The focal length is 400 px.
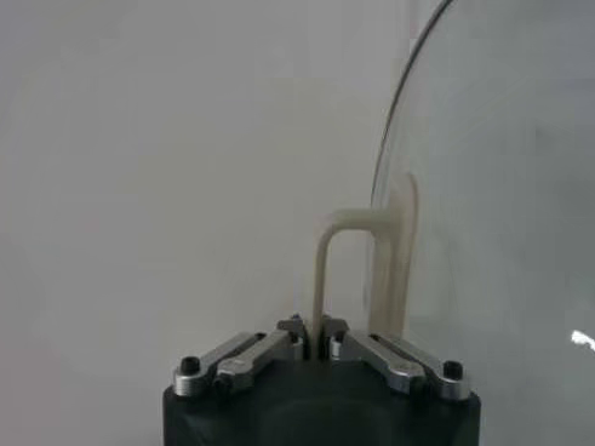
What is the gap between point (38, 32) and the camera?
1.446ft

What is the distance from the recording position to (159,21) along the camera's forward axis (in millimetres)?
443

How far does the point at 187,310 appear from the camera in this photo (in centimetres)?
53.1

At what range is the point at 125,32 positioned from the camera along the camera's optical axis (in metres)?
0.445

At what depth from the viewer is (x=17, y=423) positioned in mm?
569

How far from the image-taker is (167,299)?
1.727 feet

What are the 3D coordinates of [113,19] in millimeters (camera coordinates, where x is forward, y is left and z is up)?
(441, 206, 226)

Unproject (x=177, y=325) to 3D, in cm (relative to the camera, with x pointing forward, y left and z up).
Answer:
(53.6, 16.2, -13.8)

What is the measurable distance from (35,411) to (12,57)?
18.81 inches

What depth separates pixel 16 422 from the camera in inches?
22.40

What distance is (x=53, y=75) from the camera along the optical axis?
0.455 metres

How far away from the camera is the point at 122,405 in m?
0.567

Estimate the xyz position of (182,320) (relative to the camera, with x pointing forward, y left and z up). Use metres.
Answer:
(0.535, 0.155, -0.131)
